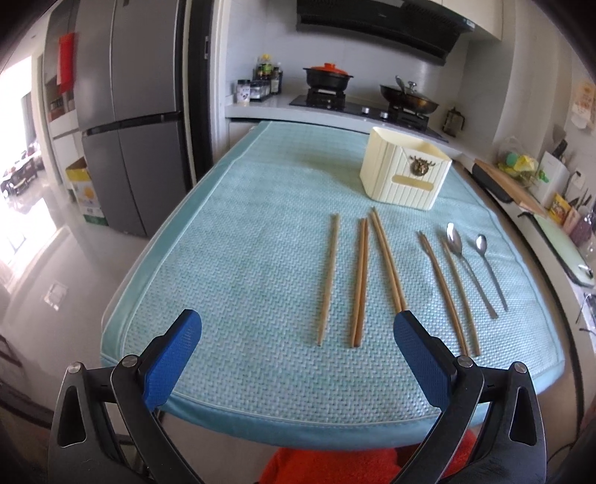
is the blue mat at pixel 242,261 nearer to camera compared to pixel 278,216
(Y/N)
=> Y
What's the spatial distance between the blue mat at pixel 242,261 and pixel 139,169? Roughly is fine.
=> ~107 cm
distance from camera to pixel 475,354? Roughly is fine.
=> ~21 cm
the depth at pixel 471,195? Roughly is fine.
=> ~57 cm
